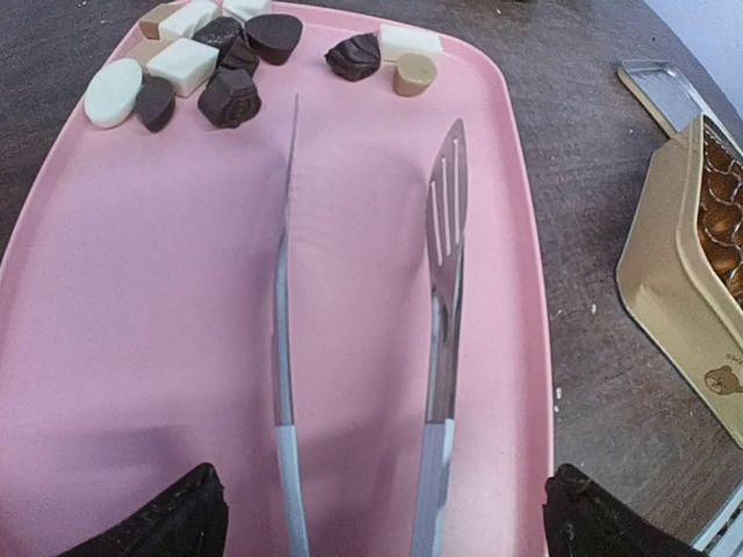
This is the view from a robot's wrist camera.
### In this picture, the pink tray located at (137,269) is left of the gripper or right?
left

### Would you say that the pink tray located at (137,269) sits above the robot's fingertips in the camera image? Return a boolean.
true

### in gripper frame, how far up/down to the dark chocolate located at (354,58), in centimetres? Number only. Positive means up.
12.1

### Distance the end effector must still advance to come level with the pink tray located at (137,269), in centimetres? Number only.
5.6

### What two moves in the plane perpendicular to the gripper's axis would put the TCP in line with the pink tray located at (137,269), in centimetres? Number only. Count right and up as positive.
(-9.4, 4.1)

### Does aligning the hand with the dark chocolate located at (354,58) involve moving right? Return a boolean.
false

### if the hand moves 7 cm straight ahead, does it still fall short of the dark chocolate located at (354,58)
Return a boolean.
true

